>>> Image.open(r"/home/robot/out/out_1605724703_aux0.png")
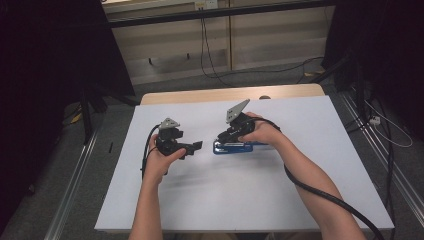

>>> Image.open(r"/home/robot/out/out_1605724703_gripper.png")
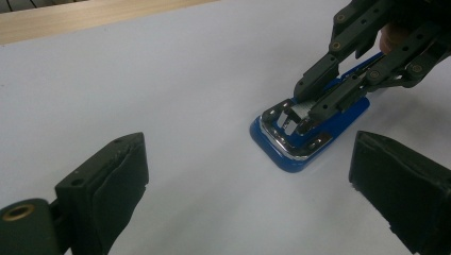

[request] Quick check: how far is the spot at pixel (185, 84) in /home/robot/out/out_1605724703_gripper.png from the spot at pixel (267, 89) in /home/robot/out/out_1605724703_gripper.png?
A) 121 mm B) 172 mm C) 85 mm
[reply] C
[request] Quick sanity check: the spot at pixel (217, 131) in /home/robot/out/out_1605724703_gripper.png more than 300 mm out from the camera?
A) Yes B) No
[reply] B
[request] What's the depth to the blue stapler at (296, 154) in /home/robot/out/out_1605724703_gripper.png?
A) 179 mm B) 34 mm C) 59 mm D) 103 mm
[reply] A
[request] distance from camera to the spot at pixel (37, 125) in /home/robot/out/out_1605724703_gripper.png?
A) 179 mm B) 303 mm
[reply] A
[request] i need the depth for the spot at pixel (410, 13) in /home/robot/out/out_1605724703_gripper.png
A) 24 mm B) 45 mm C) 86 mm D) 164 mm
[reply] D
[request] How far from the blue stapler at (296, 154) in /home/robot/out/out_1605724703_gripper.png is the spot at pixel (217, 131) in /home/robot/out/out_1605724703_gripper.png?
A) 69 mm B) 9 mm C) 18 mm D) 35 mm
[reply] A
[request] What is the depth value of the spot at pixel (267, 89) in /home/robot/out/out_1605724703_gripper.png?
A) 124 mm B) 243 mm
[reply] B
